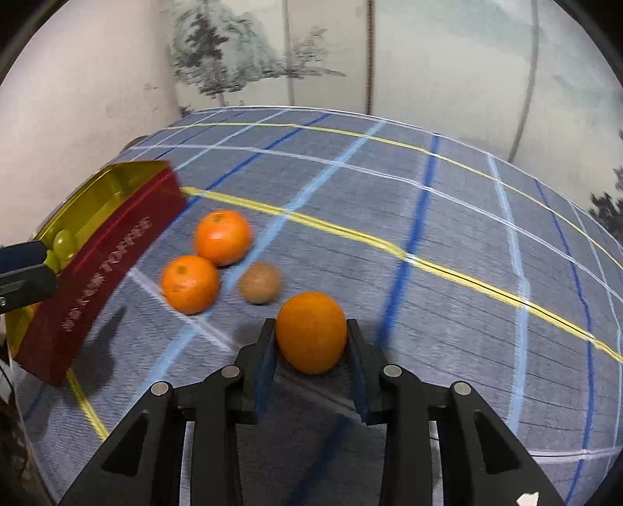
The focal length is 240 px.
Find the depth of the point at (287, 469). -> 81 mm
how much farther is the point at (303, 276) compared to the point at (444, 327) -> 29 mm
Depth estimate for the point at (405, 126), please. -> 360 mm
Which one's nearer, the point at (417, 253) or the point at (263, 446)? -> the point at (263, 446)
